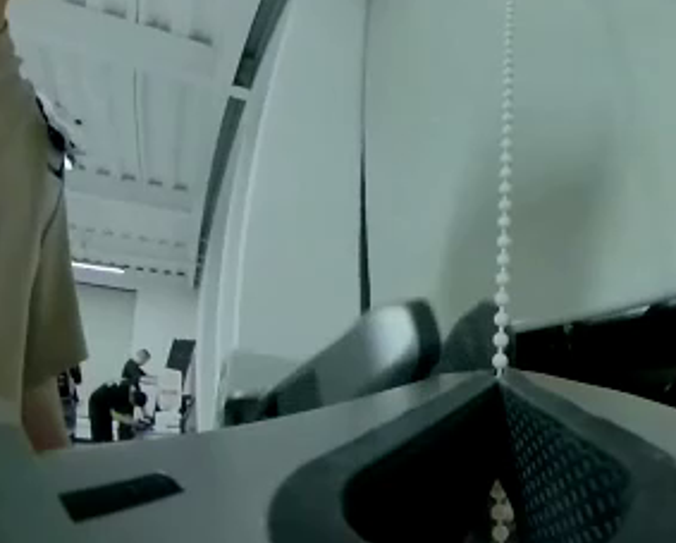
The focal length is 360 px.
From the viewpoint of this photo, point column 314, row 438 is 3 inches away.
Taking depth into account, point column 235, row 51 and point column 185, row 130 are 33 inches apart.
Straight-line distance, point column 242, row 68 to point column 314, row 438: 85 inches.
